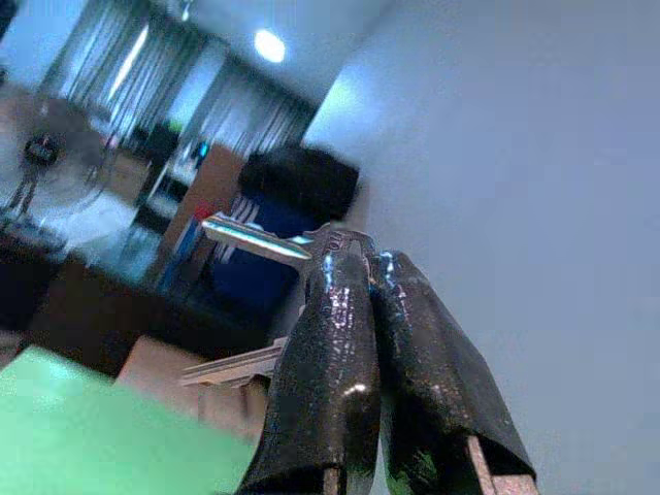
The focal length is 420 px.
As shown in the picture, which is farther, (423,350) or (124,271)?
(124,271)

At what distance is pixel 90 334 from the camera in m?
0.85

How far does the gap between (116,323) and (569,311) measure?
2.697 ft

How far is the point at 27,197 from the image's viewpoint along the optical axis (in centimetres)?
132.4

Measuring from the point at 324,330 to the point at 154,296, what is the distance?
893 mm

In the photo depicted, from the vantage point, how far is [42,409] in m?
0.44

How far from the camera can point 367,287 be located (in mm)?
76

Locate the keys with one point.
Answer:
(270, 245)

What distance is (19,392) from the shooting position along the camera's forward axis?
0.45 meters

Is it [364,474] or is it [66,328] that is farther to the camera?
[66,328]

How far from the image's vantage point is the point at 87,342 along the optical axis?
2.797 ft

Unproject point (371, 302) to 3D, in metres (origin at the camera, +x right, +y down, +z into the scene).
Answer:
(0.008, 0.011, 0.075)

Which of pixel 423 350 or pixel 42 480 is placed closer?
pixel 423 350

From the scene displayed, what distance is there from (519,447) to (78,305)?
0.95 metres

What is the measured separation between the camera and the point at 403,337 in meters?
0.06

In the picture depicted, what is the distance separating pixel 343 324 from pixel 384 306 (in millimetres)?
11

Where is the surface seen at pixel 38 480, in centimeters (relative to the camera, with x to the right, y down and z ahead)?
(-25.7, 20.9, 37.0)

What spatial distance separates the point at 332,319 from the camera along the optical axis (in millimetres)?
65
